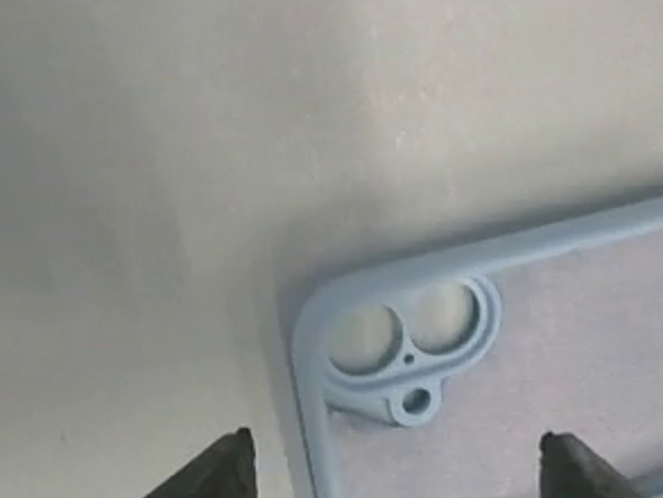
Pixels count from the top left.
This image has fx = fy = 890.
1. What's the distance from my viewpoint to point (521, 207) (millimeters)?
Around 186 millimeters.
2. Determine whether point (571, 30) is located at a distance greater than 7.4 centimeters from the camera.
Yep.
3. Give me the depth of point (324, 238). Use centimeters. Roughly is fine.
Around 17 centimeters.
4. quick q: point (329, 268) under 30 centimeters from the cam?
Yep.
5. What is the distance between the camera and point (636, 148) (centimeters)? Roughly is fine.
Around 19 centimeters.
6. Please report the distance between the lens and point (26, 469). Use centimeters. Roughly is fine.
Around 17 centimeters.
